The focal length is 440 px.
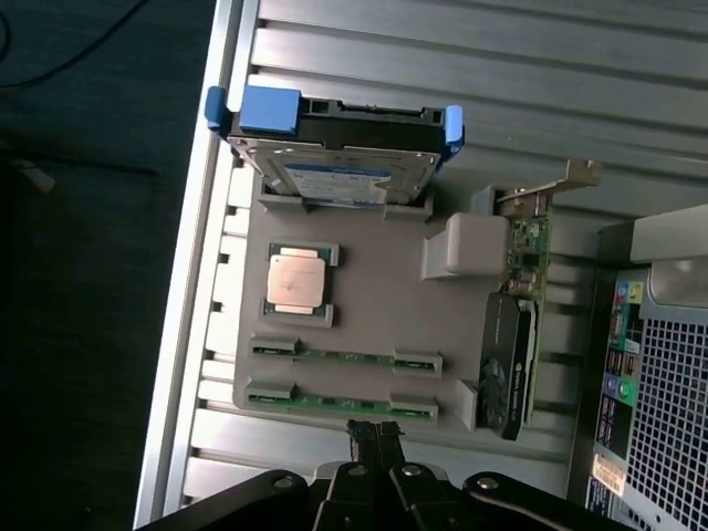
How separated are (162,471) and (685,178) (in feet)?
1.612

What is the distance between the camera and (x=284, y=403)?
0.323 m

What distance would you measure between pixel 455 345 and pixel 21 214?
1.406m

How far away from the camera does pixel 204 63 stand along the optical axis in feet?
4.126

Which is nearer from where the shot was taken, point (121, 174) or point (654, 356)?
point (654, 356)

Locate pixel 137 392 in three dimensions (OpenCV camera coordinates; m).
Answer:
(-0.602, 0.340, 1.208)

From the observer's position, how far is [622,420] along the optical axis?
30.2cm

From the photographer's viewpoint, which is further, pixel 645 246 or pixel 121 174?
pixel 121 174

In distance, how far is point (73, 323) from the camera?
4.031 feet

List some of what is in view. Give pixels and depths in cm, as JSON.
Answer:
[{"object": "grey parts holder", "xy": [376, 314], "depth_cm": 34.5}]

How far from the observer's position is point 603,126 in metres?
0.358

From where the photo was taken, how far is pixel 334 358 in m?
0.342

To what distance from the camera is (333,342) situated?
34.5 cm

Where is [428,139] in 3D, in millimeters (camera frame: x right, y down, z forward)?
(35, -60, 201)

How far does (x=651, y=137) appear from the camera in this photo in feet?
1.167

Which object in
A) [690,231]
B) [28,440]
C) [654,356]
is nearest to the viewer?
[690,231]

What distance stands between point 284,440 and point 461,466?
144 millimetres

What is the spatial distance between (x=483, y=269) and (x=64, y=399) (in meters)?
1.386
